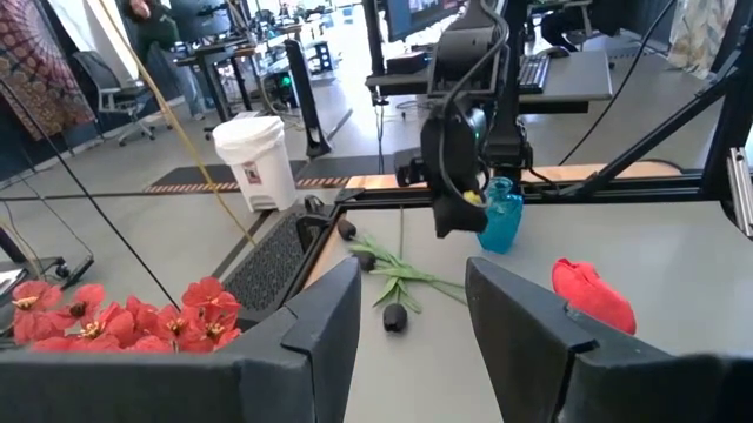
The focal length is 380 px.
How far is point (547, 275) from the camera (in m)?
0.599
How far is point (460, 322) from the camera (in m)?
0.550
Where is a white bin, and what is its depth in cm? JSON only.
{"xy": [250, 136], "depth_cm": 231.9}
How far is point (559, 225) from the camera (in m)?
0.695
